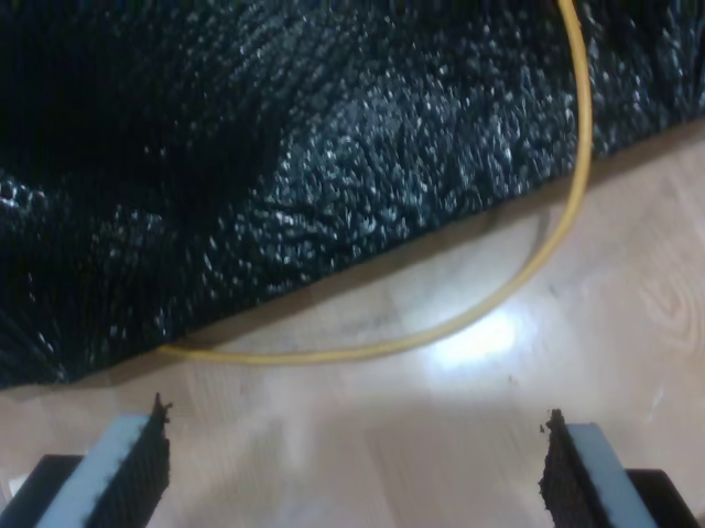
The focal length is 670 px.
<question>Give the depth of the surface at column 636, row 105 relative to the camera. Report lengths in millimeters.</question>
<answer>321 mm.</answer>
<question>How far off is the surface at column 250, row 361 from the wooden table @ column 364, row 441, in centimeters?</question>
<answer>6.8 cm.</answer>
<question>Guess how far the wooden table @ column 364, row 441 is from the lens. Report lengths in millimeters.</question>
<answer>322 mm.</answer>
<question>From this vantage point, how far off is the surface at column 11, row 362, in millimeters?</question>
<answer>324 mm.</answer>
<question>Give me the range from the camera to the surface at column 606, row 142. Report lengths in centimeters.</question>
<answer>31.9 cm.</answer>
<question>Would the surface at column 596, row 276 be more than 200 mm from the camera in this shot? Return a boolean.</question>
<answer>True</answer>
